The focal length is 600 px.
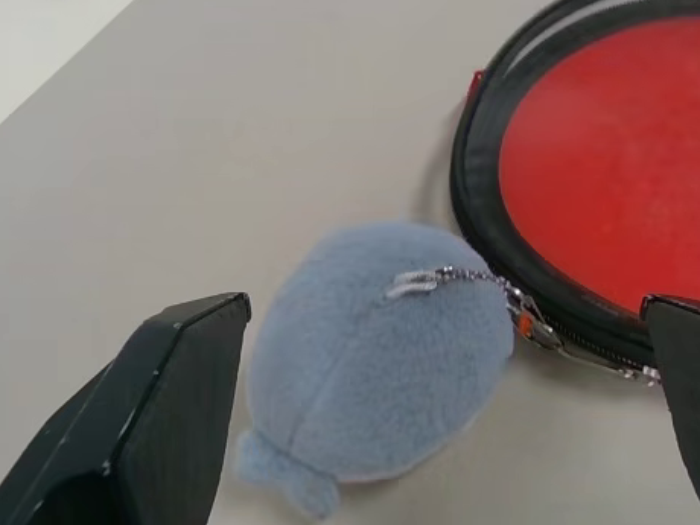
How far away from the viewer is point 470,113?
237mm

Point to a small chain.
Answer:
(478,277)

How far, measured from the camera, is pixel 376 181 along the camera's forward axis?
0.246 metres

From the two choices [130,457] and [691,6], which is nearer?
[130,457]

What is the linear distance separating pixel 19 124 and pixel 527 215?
0.329 metres

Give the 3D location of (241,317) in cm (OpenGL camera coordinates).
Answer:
(-1.8, -0.9, -10.3)

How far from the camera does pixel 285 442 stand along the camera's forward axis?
148 mm

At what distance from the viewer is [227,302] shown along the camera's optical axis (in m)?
0.097

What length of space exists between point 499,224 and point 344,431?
0.098 metres

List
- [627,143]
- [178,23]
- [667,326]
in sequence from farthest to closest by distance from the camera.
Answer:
[178,23], [627,143], [667,326]

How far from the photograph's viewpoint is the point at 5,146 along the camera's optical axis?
378 mm

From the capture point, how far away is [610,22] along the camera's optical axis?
0.238m

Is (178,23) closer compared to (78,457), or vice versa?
(78,457)

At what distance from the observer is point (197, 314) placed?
0.282 feet

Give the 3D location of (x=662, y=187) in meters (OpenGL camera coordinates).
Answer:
(0.107, 0.026, -0.199)

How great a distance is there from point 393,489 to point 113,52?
34.9 cm

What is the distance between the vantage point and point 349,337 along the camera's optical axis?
0.145m
